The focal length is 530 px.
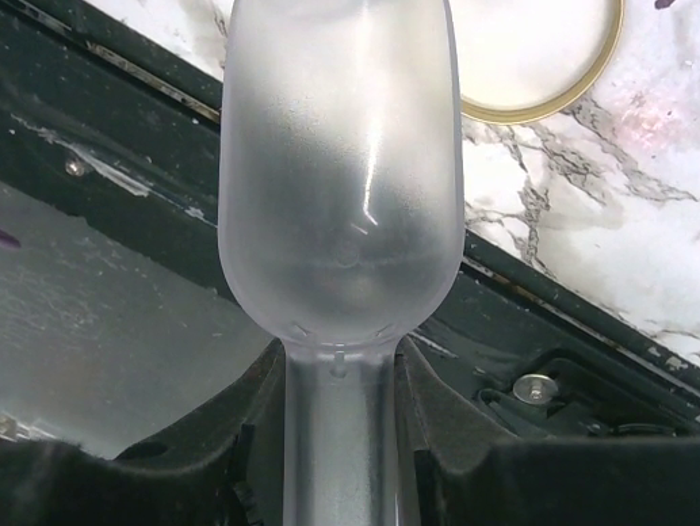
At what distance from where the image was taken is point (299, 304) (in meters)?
0.117

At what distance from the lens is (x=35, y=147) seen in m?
0.342

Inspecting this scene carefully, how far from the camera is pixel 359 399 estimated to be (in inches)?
4.66

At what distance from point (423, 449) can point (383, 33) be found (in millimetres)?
94

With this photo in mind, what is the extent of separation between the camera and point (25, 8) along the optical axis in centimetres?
28.8

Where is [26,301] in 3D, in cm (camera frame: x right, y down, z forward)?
(-27.6, 3.3, 45.9)

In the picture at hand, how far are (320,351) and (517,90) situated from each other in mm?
177

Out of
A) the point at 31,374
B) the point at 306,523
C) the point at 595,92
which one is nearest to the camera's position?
the point at 306,523

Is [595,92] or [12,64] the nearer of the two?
[595,92]

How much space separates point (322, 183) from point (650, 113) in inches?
7.37

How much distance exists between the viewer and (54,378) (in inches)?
21.22

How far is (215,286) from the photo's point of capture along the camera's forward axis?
1.252 ft

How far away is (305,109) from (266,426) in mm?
70

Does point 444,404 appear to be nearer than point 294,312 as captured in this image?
Yes

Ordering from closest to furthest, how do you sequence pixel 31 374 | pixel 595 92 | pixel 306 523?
1. pixel 306 523
2. pixel 595 92
3. pixel 31 374

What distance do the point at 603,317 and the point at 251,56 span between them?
269mm

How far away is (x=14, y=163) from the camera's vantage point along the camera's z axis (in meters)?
0.356

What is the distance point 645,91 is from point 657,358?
17.7 centimetres

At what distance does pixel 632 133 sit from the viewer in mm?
240

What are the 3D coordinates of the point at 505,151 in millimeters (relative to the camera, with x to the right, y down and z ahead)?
(78, -55, 262)

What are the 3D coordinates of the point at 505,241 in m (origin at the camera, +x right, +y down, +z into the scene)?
(0.088, -0.012, 0.296)

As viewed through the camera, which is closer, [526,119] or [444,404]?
[444,404]

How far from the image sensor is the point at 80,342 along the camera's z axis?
479 millimetres
